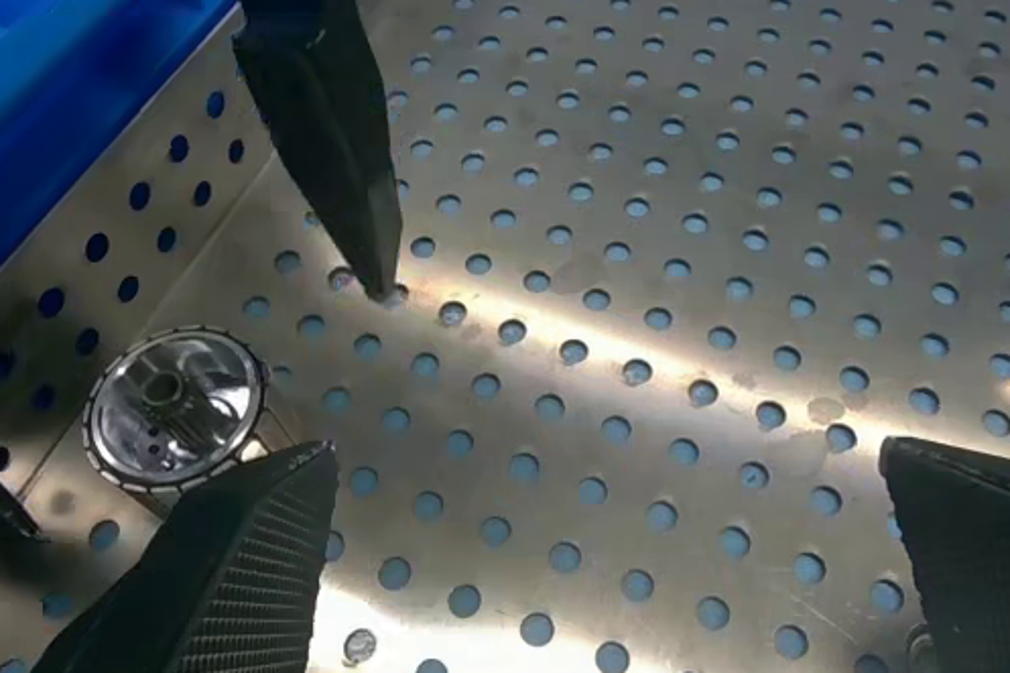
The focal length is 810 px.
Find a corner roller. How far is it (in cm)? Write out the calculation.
Pixel: (173, 409)
Edge pixels: (90, 461), (268, 366)
Apparent size = √((268 − 90)² + (461 − 366)²) = 202 px
Physical size ≈ 3.9 cm
Distance from the camera = focal length × physical size ÷ apparent size = 810 × 3.9 ÷ 202 = 15.6 cm
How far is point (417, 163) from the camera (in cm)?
23.2
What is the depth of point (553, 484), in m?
0.180
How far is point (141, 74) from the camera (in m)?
0.187
